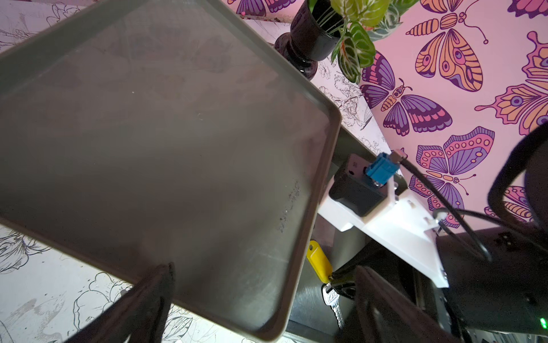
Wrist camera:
Prompt: Could you figure out which of the point at [463, 258] and the point at [56, 97] is farther away? Answer in a sentence.
Response: The point at [463, 258] is the more distant one.

Prompt: How far apart, point to point, are the point at [261, 280] and the point at [372, 297]? Tell me briefly.
Response: Estimated: 67 mm.

Prompt: Give an estimate of the distance between the point at [463, 258] and the point at [435, 255]. Tell me briefly.
Response: roughly 14 mm

Prompt: Which is at less depth: the point at [261, 280] or the point at [103, 200]? Tell me briefly.
Response: Should be the point at [103, 200].

